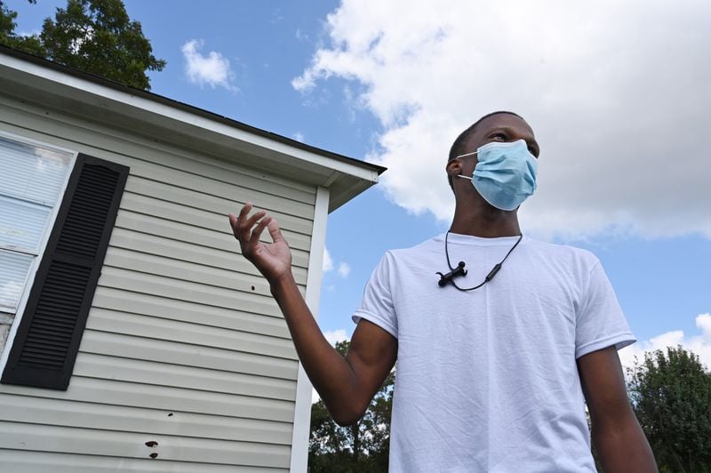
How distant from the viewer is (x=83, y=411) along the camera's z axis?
3441 millimetres

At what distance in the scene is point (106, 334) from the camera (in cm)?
367

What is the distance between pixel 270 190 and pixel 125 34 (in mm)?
12386

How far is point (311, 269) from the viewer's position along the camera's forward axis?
453cm

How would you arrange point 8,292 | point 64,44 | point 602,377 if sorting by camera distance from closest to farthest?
point 602,377 → point 8,292 → point 64,44

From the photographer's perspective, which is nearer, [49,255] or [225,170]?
[49,255]

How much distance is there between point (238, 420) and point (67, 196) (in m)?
2.17

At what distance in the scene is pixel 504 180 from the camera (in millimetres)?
1699

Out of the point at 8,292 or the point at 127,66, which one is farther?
the point at 127,66

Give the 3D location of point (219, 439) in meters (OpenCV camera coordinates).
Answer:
(-1.02, 1.53, 3.77)

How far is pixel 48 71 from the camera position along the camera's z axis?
3861mm

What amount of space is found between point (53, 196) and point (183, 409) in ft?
6.25

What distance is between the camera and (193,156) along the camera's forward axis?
4512 millimetres

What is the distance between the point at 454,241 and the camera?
1575 millimetres

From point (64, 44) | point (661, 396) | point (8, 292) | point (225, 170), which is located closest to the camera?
point (8, 292)

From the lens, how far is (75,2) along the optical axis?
1384cm

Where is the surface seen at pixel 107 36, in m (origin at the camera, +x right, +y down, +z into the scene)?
(-6.70, -5.40, 13.59)

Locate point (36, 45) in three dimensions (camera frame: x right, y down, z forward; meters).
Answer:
(-8.18, -4.89, 12.88)

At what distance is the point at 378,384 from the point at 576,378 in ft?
1.69

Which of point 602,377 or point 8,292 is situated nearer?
point 602,377

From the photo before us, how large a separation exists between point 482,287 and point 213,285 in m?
3.22

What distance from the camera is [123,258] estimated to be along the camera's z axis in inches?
154

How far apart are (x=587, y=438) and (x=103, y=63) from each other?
15382 mm
